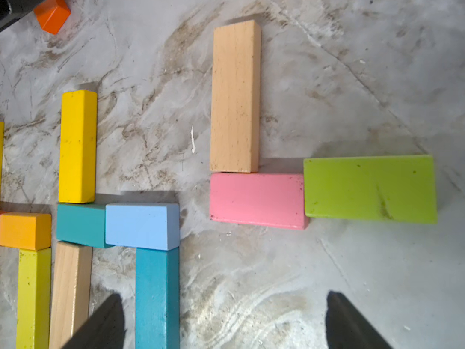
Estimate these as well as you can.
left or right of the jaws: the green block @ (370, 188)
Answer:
right
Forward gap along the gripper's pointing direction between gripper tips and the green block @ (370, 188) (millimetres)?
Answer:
59
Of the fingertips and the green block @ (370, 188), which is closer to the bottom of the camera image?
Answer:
the fingertips
